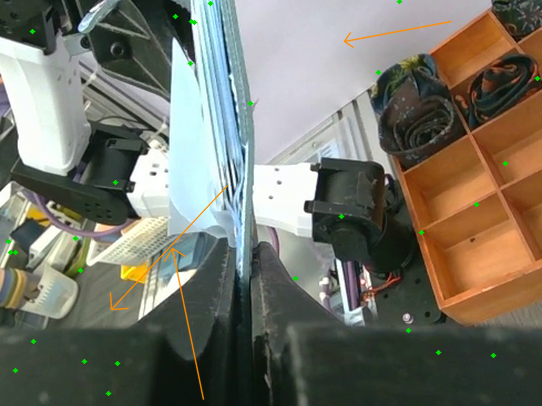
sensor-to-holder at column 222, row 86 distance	4.8 inches
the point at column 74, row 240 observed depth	147.6 inches
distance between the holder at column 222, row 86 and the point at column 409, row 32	25.6 inches
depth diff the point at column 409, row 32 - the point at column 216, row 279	23.2 inches
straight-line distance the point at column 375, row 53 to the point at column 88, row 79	17.0 inches
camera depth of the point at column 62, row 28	13.2 inches
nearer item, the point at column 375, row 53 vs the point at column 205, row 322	The point at column 205, row 322
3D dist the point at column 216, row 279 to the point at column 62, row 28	12.0 inches
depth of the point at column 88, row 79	27.6 inches
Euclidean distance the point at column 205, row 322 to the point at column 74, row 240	157.1 inches
